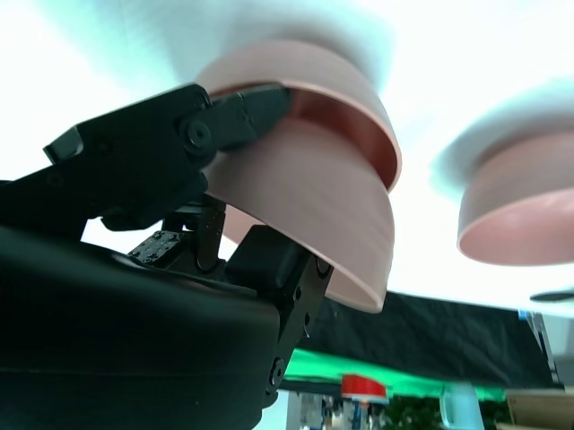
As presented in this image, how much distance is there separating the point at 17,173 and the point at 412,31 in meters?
0.357

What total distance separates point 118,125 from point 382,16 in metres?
0.146

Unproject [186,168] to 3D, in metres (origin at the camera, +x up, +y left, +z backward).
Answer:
(0.012, 0.026, -0.088)

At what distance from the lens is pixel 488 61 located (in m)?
0.186

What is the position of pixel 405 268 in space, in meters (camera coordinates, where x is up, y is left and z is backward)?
(-0.067, -0.155, -0.472)

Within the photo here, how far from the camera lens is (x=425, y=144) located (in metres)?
0.250

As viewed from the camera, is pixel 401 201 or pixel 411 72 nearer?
pixel 411 72

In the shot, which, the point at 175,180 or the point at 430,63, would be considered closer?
the point at 175,180

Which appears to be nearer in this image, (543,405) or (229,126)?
(229,126)

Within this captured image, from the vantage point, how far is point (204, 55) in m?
0.191

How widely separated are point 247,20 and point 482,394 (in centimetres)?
92.9

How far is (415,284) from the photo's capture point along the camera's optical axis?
1.731ft

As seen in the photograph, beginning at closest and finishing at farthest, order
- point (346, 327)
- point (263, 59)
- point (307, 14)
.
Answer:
point (263, 59), point (307, 14), point (346, 327)

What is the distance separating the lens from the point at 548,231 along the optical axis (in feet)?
0.865

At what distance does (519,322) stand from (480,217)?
773 millimetres

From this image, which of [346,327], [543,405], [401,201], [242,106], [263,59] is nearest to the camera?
[242,106]

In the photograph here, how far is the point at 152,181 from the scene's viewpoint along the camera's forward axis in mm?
81

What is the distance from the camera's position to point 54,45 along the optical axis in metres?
0.194

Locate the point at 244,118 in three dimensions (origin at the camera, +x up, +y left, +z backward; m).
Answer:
(0.030, 0.014, -0.108)

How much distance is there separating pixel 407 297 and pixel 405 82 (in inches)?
25.69

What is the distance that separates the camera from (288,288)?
0.343 feet

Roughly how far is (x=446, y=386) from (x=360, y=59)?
2.604ft

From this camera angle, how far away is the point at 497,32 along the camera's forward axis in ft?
0.563
